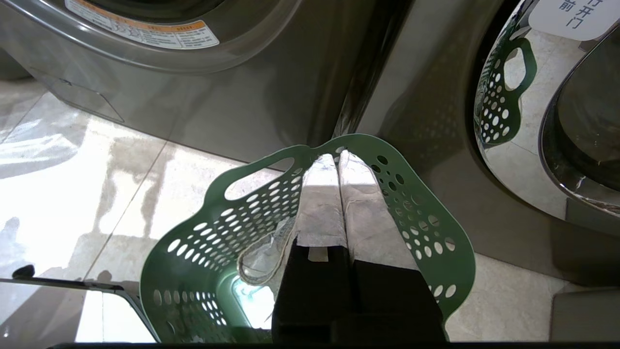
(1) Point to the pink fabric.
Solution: I can't tell, because I don't see any pink fabric.
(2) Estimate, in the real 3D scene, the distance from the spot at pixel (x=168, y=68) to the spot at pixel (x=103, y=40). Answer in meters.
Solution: About 0.116 m
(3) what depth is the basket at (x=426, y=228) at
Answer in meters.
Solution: About 0.505 m
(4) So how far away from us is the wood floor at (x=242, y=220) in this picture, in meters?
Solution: I don't see a wood floor.
